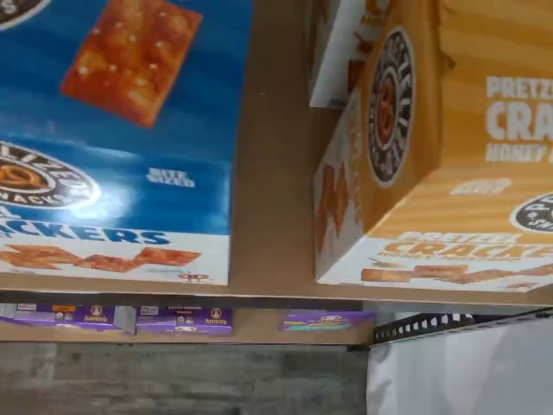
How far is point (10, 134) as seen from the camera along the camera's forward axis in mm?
133

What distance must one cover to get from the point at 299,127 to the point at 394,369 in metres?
0.709

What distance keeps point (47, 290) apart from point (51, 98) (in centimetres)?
23.1

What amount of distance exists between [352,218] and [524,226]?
0.236 feet

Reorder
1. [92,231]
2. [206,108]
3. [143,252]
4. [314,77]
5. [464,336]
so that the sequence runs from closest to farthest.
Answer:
[206,108] < [92,231] < [143,252] < [314,77] < [464,336]

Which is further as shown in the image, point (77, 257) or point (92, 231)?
point (77, 257)

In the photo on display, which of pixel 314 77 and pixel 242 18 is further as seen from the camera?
pixel 314 77

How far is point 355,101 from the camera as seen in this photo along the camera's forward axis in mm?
233

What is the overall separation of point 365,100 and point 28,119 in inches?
5.16

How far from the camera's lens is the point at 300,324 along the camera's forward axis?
0.896 m

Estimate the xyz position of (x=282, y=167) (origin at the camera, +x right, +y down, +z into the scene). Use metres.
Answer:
(-0.001, -0.035, 0.365)

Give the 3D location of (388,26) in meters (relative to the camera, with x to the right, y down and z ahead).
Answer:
(0.037, -0.067, 0.185)

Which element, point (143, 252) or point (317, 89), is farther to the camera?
point (317, 89)

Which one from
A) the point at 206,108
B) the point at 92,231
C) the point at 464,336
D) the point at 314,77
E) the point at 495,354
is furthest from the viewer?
the point at 464,336

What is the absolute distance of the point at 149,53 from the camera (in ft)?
0.443

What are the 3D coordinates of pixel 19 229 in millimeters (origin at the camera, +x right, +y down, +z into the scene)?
(-109, 5, 217)

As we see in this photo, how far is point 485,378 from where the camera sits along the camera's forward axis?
0.811 m

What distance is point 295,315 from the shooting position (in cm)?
79.5

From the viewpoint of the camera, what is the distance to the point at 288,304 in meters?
0.382

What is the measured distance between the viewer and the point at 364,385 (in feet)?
3.397

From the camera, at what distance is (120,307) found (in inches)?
31.80

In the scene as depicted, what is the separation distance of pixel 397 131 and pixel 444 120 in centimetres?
3.3

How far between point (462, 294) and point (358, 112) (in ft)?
0.574
